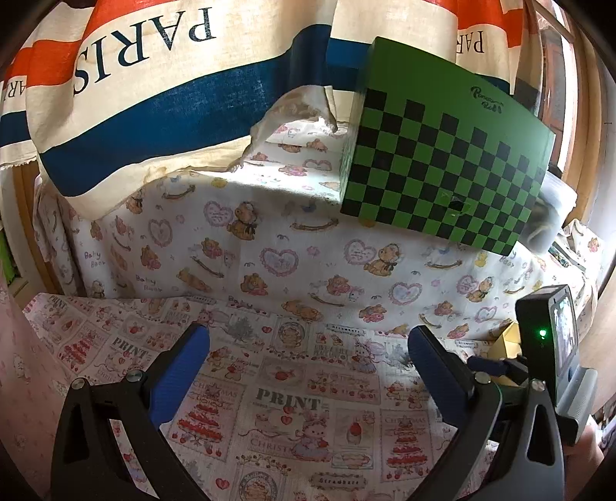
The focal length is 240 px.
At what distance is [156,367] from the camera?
0.07 metres

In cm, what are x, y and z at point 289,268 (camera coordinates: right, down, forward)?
(-1.6, 1.0, 22.0)

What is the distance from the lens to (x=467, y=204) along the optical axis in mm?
144

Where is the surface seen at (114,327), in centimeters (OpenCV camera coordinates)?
(-21.9, 8.0, 19.5)

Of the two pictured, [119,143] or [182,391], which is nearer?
[182,391]

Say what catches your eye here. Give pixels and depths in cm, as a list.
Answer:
- green-and-black checkered box [443, 162]: 13.1 cm

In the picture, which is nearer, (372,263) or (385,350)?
(372,263)

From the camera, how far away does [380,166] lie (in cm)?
14.1

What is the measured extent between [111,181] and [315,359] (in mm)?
259

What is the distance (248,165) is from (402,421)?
293 millimetres

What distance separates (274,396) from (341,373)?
0.07 metres

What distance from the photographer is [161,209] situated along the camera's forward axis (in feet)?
0.65

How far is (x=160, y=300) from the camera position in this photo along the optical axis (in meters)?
0.25

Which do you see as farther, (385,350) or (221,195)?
(385,350)

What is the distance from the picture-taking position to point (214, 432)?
13.5 centimetres

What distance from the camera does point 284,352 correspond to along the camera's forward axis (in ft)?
0.70

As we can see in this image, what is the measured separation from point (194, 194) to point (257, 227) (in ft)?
0.22

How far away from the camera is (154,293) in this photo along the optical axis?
0.26 m
